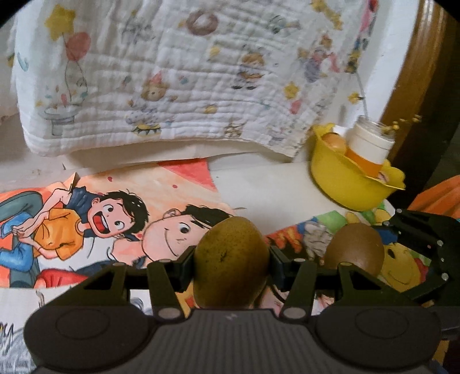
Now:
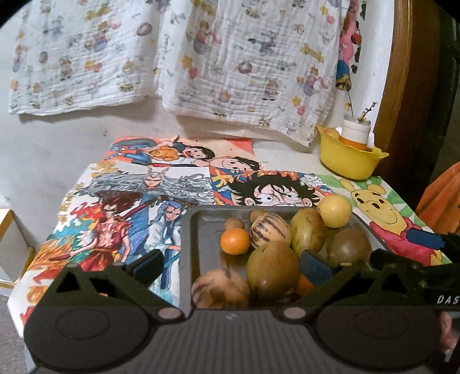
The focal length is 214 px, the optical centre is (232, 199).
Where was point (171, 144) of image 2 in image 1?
[67, 197]
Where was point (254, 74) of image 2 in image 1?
[222, 37]
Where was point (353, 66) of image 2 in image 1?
[364, 41]
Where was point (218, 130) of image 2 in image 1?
[148, 155]
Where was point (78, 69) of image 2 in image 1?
out of view
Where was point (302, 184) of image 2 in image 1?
[311, 256]
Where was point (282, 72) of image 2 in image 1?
[274, 37]
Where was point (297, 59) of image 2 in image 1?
[303, 16]
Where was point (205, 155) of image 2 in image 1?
[129, 220]
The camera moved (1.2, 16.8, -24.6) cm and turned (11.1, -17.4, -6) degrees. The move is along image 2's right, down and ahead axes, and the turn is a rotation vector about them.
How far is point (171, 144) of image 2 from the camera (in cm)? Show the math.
Same point in image 1: (67, 197)
Lens distortion: too large to triangulate
Depth ≈ 52.1 cm
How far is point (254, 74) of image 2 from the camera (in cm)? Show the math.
Same point in image 1: (222, 37)
Lens distortion: too large to triangulate
Depth ≈ 45.8 cm
